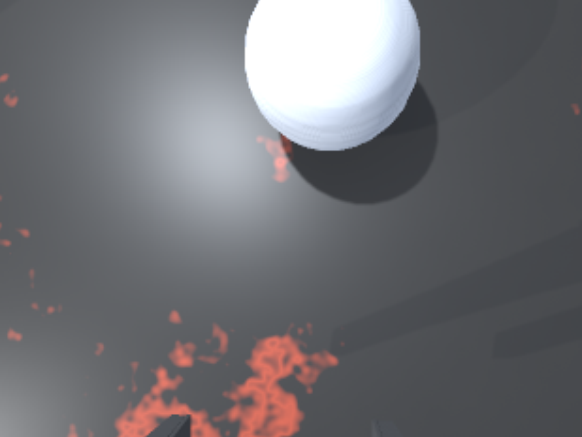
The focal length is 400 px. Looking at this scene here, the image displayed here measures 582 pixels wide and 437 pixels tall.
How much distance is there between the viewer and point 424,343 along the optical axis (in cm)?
17.3

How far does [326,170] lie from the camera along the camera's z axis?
0.628ft

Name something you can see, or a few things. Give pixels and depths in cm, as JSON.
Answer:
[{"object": "ball", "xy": [332, 51], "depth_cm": 13.3}]

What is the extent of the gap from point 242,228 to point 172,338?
60 mm

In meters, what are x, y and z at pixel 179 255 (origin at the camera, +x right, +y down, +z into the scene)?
(-0.052, 0.019, 0.190)

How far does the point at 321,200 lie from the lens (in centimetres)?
18.9

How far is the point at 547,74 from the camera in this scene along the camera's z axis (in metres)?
0.191

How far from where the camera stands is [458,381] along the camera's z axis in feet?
0.555

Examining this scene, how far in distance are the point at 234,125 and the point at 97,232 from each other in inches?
3.28

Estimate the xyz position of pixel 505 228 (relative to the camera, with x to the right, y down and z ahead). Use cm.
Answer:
(9.8, 0.6, 18.0)

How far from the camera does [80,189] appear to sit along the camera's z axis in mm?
200

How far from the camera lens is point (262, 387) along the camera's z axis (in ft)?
0.577

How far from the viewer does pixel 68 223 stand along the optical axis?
198 millimetres
